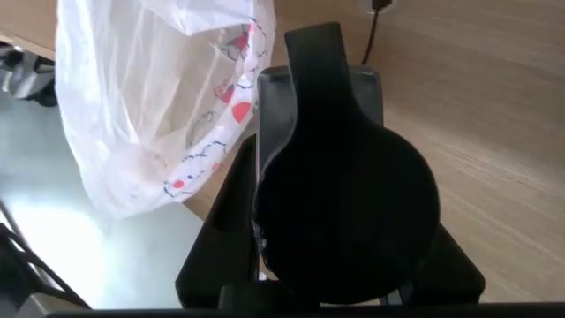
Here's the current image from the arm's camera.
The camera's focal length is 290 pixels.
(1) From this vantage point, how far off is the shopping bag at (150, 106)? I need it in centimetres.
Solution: 45.1 cm
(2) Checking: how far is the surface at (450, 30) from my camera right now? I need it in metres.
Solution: 0.322 m
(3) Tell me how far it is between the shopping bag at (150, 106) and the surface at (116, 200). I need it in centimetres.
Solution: 16.2 cm
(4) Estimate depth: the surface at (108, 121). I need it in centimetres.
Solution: 34.9 cm
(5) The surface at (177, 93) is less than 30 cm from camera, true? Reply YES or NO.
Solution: NO
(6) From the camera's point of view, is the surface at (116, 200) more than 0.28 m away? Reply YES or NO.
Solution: YES
